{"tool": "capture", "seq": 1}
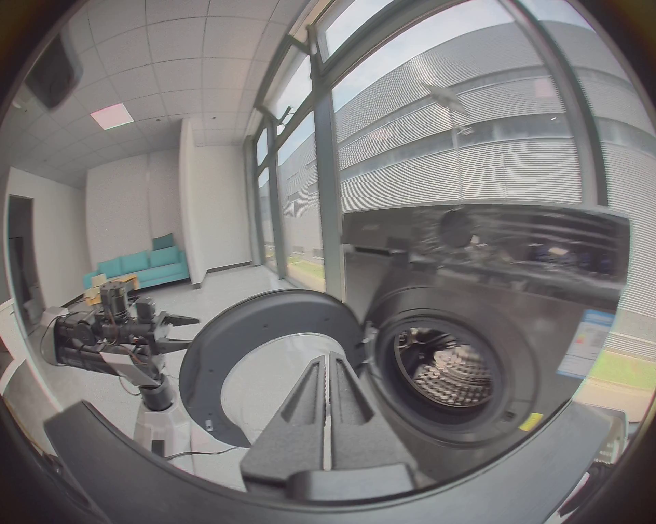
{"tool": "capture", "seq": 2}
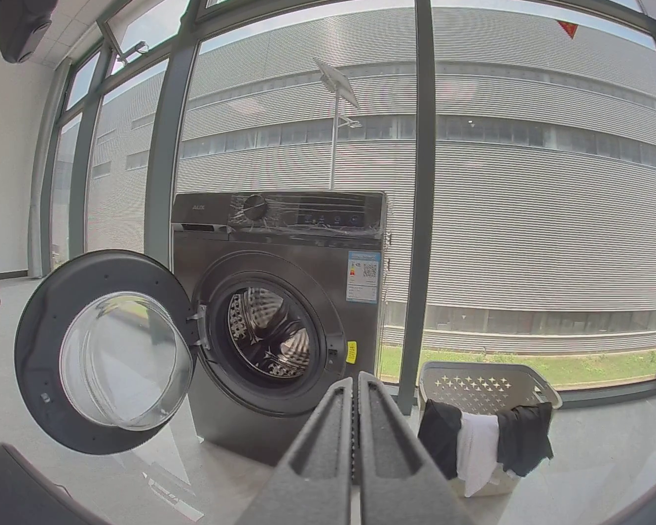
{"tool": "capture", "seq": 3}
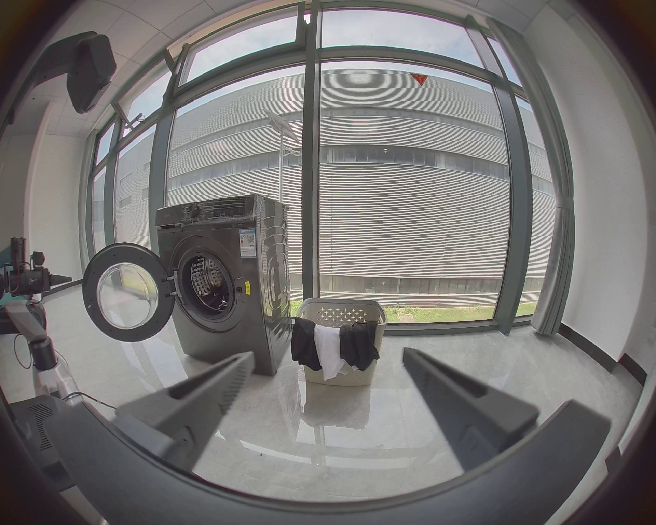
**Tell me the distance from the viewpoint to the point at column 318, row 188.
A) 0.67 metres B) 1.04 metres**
B

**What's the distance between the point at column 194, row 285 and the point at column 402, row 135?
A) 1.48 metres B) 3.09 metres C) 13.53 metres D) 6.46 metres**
A

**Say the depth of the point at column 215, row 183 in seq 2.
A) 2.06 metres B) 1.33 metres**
B

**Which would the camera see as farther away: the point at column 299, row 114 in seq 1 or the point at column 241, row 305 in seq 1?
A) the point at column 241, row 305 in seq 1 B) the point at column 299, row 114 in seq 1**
B

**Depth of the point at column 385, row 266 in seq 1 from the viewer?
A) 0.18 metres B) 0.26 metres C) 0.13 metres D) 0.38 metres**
D

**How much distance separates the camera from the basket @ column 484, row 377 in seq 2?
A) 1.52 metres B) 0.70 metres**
B

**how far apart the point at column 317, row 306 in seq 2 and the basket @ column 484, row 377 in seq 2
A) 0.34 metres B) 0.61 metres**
B

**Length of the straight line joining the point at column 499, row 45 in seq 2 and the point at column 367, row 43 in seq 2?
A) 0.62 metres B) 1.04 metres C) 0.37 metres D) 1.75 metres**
A

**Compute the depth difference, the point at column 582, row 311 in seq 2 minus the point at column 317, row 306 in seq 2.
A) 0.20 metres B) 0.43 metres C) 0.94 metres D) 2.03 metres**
A

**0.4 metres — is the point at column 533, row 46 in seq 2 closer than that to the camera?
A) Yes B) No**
B

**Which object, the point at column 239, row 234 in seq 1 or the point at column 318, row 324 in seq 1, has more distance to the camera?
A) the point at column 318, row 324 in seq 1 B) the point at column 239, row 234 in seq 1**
B

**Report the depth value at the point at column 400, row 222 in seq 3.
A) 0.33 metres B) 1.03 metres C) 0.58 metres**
B

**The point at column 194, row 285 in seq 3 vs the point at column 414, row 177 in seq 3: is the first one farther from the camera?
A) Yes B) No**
B

